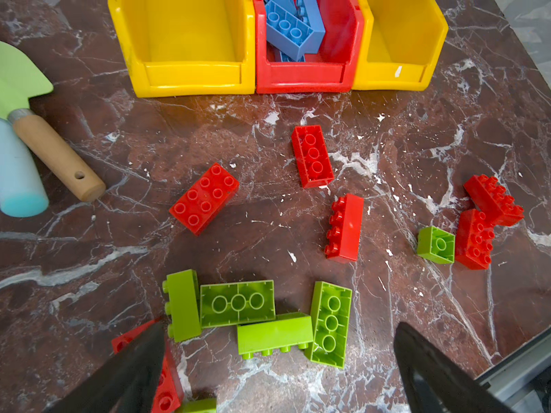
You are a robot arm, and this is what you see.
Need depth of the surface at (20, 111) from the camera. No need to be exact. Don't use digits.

Two hundred one millimetres.

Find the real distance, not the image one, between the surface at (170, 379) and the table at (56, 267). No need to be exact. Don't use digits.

One hundred thirty-two millimetres.

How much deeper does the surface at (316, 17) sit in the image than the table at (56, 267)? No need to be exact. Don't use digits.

Ninety-eight millimetres.

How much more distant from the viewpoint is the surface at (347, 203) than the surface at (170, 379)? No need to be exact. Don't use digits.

Fifty-nine millimetres.

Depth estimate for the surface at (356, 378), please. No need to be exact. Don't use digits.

Two hundred twenty-seven millimetres.

